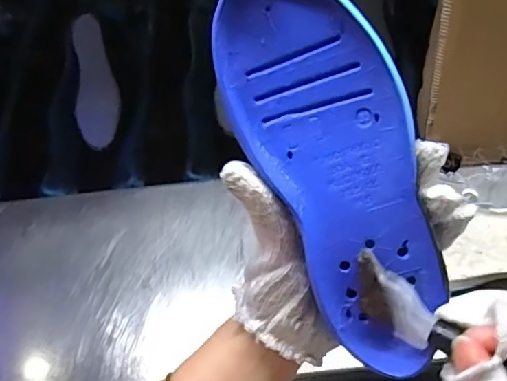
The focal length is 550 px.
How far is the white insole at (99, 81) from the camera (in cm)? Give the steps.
Edge pixels: (93, 15), (99, 150)
Physical span ≈ 19.1 cm
Span in pixels = √((99 − 93)² + (150 − 15)²) = 135 px
Distance from the camera = focal length × physical span / span in pixels = 550 × 19.1 / 135 = 77.8 cm
